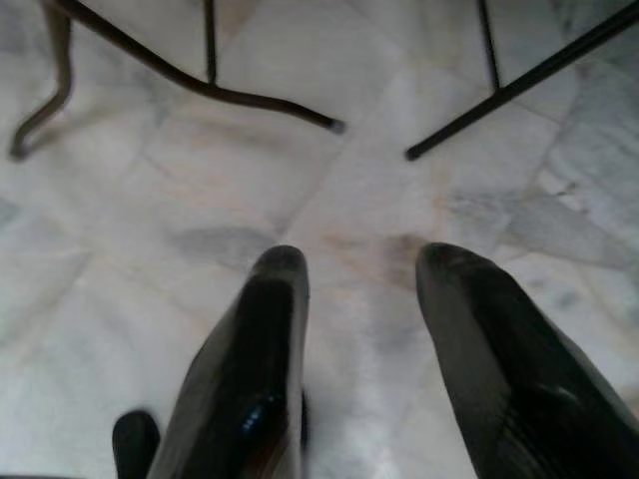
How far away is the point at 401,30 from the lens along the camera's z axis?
2.762ft

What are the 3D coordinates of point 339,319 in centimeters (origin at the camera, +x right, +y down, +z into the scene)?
(3.4, 13.5, 66.1)

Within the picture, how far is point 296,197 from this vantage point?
718mm

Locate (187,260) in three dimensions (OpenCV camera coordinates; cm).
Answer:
(-22.9, 4.1, 69.8)

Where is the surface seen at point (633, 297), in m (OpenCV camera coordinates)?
(0.509, 0.097, 0.649)

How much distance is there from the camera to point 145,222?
725 mm

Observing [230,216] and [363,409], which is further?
[230,216]

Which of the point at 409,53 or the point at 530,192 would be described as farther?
the point at 409,53

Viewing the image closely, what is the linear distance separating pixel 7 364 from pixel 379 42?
0.914 metres

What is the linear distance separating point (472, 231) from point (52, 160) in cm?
81.4

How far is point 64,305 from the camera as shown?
0.693 metres

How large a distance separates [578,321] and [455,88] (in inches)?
18.80

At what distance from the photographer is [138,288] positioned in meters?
0.690

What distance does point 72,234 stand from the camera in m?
0.734

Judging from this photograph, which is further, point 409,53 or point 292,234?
point 409,53

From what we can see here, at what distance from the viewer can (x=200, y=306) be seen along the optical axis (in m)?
0.676

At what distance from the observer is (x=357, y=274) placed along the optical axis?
0.677 metres

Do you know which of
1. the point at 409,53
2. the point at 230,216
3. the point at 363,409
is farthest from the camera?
the point at 409,53

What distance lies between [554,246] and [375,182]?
0.321m

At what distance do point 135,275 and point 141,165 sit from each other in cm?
21.8

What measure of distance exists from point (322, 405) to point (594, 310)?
0.464m

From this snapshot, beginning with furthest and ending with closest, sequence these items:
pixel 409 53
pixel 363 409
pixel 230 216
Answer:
1. pixel 409 53
2. pixel 230 216
3. pixel 363 409

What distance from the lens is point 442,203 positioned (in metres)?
0.702
